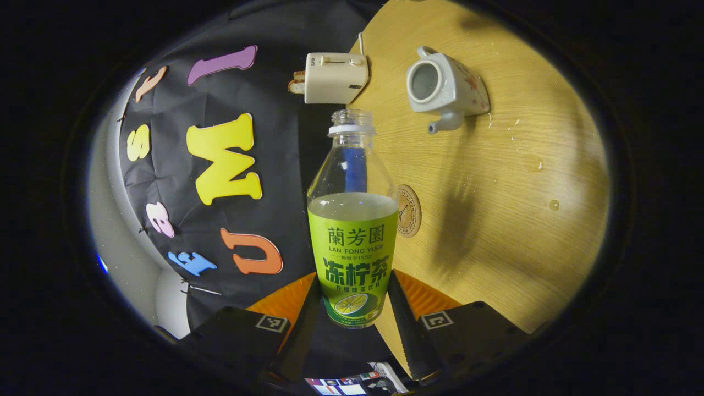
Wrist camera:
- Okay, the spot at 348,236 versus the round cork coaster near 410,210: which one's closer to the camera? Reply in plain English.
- Between the spot at 348,236 and the round cork coaster near 410,210, the lens is nearest to the spot at 348,236.
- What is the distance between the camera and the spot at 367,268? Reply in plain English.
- The depth at the spot at 367,268 is 3.8 in.
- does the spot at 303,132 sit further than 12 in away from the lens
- yes
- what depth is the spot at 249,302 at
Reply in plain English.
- The estimated depth of the spot at 249,302 from the camera is 27.6 in.
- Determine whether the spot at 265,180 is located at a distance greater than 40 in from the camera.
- no
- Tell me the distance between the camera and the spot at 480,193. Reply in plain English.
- From where the picture was taken, the spot at 480,193 is about 6.5 in away.
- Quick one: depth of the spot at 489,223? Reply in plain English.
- The spot at 489,223 is at a depth of 6.1 in.
